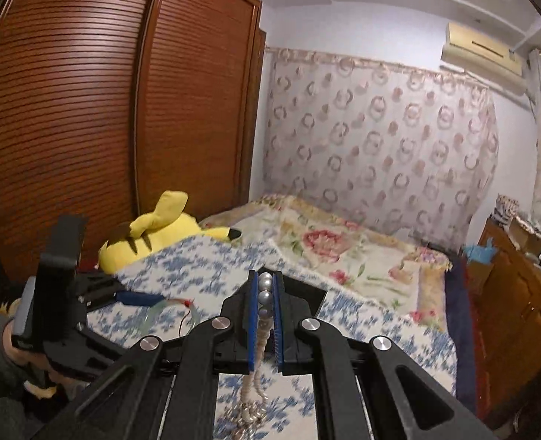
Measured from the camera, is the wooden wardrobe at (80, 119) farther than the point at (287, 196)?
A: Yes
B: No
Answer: B
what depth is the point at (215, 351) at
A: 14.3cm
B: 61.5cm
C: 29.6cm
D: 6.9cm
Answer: D
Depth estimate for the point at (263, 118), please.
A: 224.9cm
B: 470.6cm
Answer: A
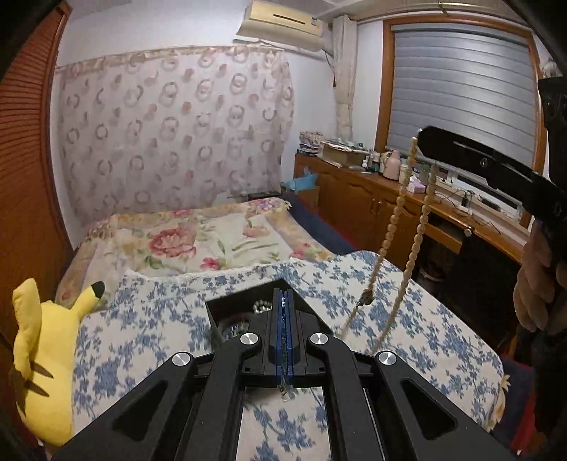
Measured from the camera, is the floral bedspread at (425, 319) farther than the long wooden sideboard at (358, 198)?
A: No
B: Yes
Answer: A
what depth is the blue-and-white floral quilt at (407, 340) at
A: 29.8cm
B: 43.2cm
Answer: A
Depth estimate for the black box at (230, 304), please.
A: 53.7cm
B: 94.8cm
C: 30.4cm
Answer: C
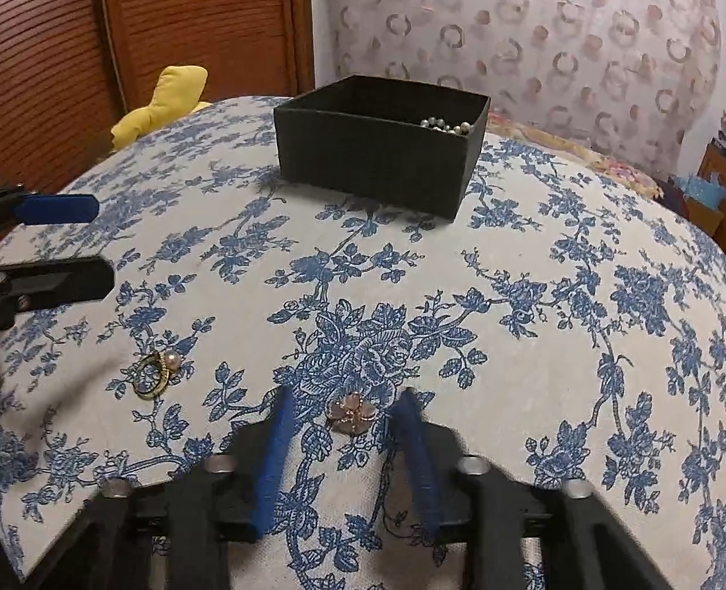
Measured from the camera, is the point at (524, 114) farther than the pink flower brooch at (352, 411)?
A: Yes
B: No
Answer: A
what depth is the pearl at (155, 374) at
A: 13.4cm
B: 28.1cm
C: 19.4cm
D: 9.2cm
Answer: A
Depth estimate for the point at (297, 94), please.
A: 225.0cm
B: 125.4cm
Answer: B
